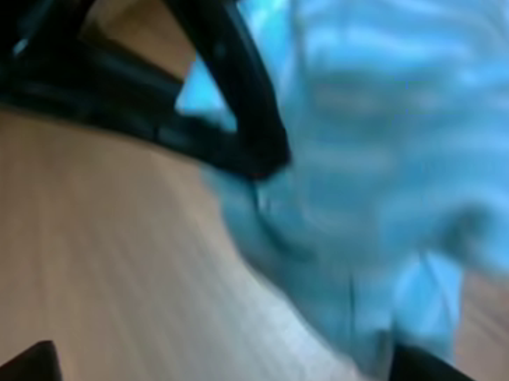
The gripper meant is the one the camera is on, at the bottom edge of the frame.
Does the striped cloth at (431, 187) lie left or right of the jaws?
Right.

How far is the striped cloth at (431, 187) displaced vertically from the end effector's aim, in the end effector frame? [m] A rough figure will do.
Up by 0.04m.

